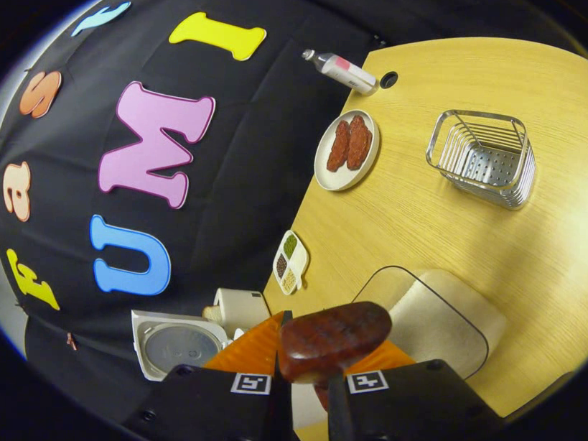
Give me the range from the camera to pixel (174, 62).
443 millimetres.
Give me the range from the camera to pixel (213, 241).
703 millimetres.
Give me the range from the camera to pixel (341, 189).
483 millimetres.
